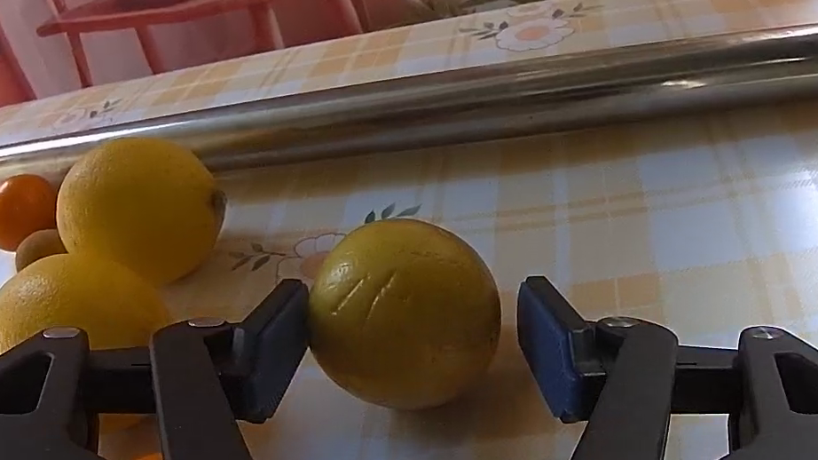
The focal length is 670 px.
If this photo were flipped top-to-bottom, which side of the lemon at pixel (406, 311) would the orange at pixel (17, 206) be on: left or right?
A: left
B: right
A
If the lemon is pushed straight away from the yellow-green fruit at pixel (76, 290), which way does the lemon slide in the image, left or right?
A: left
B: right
B
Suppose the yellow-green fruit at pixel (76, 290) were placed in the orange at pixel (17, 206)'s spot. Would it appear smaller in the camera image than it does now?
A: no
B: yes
B
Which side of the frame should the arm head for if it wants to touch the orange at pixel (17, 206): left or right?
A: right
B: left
B
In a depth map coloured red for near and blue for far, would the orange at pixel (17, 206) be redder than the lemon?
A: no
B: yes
A
